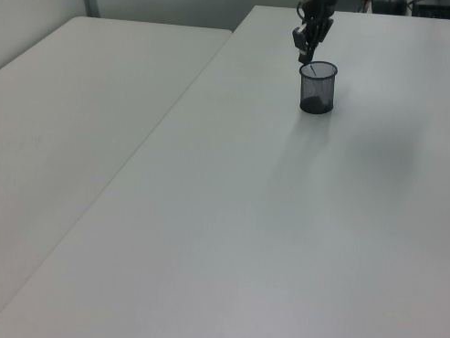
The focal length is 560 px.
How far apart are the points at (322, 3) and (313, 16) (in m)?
0.037
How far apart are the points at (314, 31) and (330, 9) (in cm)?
6.3
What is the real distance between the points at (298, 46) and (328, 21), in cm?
10.0
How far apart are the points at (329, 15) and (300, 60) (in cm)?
13.3
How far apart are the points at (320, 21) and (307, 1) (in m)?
0.070
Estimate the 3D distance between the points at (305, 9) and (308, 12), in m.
0.012
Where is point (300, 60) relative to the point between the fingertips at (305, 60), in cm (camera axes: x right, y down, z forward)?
-1.3, 0.3, -1.7
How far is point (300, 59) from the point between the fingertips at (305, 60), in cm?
2.4
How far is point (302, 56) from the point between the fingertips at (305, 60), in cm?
3.0
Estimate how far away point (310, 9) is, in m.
1.218
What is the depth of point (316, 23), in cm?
125.3
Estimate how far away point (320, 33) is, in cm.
128.3
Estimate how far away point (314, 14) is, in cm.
121.9
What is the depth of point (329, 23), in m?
1.304
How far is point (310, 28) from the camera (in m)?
1.247
